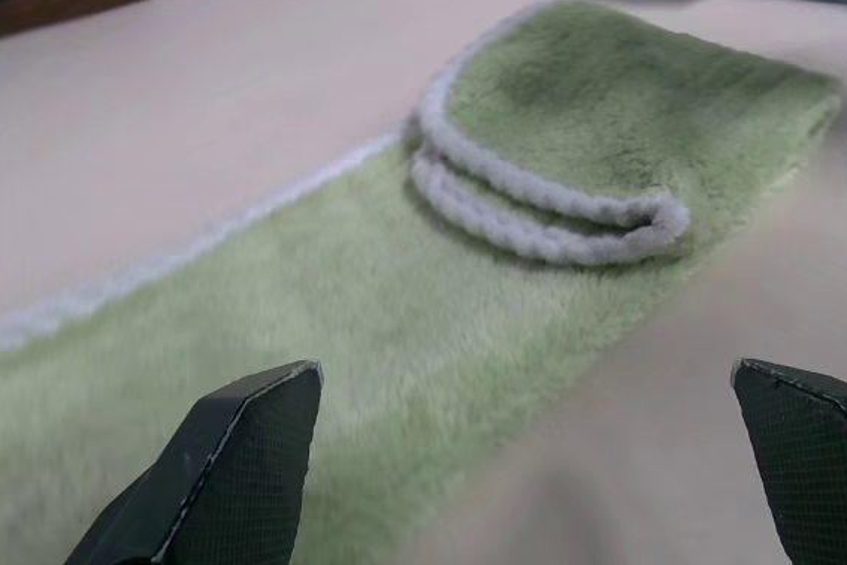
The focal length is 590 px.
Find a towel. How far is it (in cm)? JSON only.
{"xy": [584, 126], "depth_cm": 21.1}
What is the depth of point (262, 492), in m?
0.076
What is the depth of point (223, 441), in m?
0.068
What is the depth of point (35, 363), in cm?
15.9
